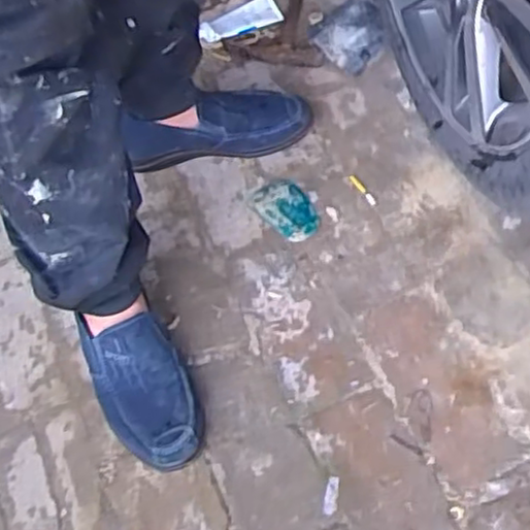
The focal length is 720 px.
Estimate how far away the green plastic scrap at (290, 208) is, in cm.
99.6
